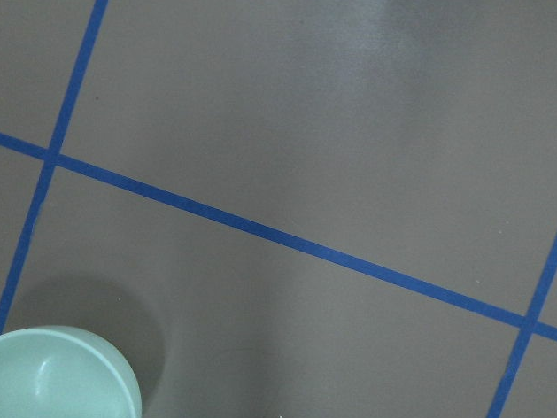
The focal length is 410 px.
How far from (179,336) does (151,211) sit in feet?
0.341

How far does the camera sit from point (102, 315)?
0.331 meters

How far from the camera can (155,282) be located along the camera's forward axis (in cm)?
32.8

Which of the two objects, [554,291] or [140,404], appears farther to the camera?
[554,291]

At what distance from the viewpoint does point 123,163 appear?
12.78 inches

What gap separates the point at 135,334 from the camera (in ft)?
1.085

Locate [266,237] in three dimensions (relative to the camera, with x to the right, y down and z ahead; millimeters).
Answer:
(-10, 23, 324)

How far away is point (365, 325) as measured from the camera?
12.78 inches

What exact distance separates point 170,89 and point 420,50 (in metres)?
0.195

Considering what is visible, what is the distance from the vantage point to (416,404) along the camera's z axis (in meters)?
0.326

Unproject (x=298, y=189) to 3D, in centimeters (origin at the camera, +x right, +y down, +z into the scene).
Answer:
(1.6, -1.6, 32.1)

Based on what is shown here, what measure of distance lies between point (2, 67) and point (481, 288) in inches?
16.45

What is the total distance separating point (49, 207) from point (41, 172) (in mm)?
29

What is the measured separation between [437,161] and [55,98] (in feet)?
0.999

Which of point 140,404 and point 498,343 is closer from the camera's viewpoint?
point 140,404

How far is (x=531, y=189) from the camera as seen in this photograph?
31.5 centimetres

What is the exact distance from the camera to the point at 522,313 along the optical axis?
320 millimetres

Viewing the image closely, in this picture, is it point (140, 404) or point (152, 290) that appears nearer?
point (140, 404)

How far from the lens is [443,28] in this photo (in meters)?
0.311

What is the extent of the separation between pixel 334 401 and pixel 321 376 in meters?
0.023

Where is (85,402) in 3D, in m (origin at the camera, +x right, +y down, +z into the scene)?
(-0.156, 0.156, 0.328)
